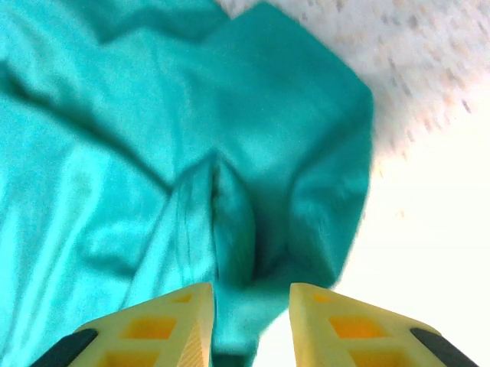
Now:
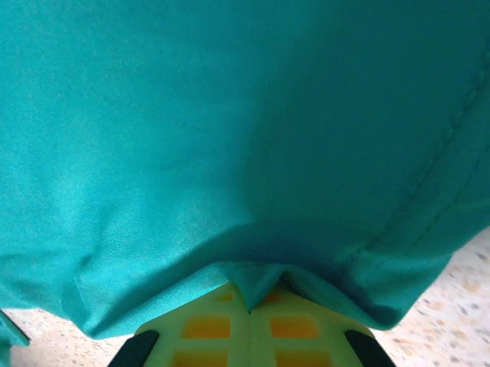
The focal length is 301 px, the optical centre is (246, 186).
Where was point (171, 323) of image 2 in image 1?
on the gripper
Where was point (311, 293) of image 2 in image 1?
moved
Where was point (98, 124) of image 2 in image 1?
out of view
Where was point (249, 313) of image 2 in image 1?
on the gripper
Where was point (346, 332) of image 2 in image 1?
on the gripper
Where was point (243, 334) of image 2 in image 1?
on the gripper
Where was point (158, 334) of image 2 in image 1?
on the gripper
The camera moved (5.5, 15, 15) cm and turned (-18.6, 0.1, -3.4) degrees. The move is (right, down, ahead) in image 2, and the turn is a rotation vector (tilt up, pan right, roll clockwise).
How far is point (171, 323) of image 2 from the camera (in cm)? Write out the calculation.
In image 1: it moves with the camera, so can't triangulate
Depth by eye ≈ 6.6 cm
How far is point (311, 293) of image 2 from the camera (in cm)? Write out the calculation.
In image 1: it moved, so can't triangulate
Depth by eye ≈ 8.5 cm
